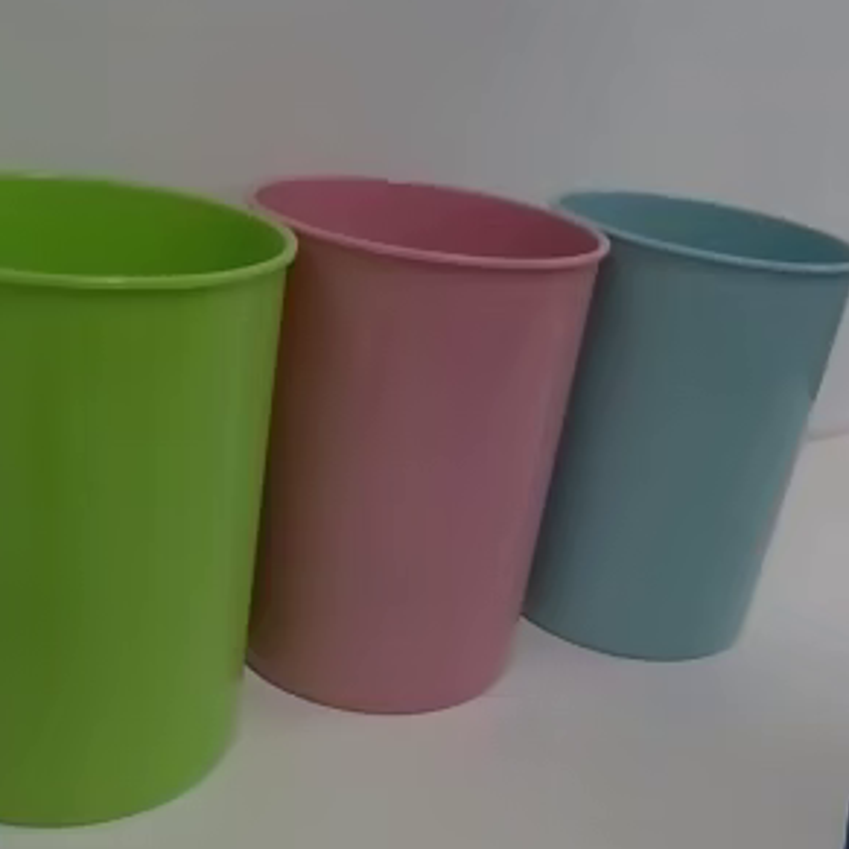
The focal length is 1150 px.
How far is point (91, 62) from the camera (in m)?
0.50
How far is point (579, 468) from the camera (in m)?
0.61
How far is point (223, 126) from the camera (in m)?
0.54
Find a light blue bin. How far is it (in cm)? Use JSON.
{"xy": [698, 374], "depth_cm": 57.1}
